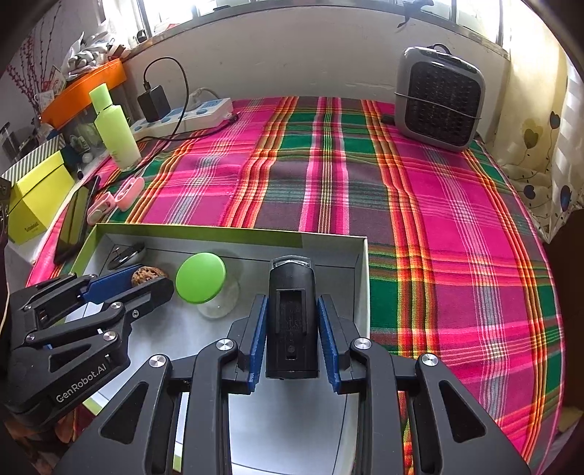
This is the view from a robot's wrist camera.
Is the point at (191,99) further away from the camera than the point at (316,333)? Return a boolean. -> True
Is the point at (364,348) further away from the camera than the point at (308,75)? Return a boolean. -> False
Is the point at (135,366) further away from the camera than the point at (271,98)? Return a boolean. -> False
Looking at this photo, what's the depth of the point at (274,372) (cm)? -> 9.5 cm.
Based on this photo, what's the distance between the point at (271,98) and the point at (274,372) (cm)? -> 42.1 cm.
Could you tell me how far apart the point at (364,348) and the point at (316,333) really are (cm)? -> 3.3 cm.
